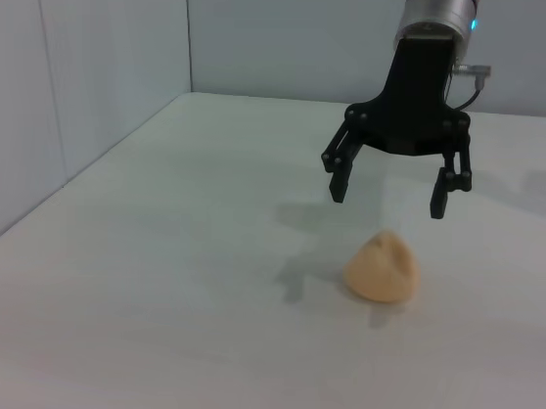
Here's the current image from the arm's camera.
**Question:** Depth-wise, which is further back, the wall panel at 38,86 or the pastry at 382,269?
**Answer:** The wall panel, I'd say.

**Question:** How wide should I open the fingers to get around the pastry at 382,269?
**Answer:** About 2.2 inches across.

